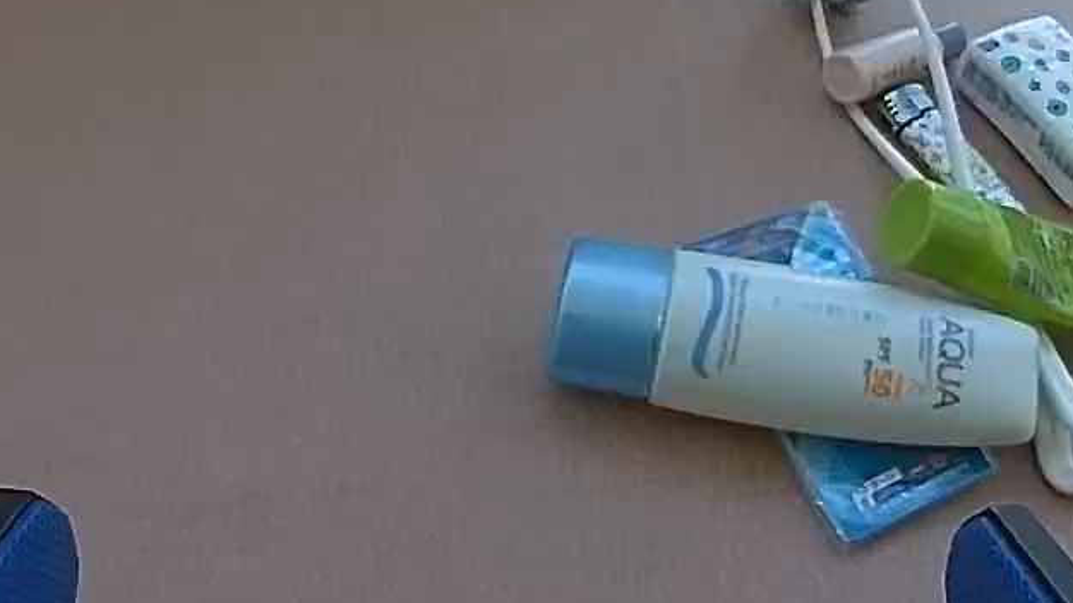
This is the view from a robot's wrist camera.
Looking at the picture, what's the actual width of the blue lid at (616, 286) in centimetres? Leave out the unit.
2.9
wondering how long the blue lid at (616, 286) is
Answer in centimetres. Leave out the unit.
4.1
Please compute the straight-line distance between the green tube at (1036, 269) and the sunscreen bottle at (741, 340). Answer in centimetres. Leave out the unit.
9.9
